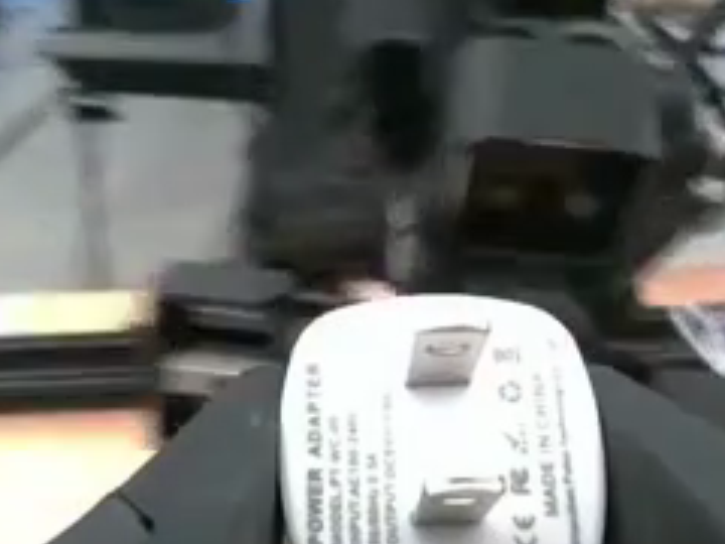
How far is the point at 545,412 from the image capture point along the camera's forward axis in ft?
0.312

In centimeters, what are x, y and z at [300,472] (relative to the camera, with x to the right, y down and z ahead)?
(-0.6, 1.9, 9.2)

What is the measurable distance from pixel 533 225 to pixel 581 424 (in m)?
0.152

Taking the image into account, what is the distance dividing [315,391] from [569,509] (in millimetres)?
26

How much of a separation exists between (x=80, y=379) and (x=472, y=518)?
57.1 centimetres

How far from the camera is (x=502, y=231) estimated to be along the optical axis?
243mm

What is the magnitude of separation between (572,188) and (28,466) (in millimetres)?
437

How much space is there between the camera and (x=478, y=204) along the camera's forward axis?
0.770 ft

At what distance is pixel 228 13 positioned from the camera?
41.11 inches

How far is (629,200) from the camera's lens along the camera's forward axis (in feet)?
0.756

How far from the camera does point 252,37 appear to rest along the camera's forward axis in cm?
98.6

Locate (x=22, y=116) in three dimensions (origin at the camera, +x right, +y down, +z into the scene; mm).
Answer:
(-1581, -724, 4468)

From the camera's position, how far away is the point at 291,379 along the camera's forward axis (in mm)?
97

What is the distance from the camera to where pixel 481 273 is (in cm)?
24.7

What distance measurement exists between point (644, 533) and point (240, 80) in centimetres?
91.1

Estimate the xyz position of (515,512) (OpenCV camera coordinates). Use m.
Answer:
(0.014, 0.022, 0.092)

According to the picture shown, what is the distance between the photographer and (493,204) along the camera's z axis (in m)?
0.234
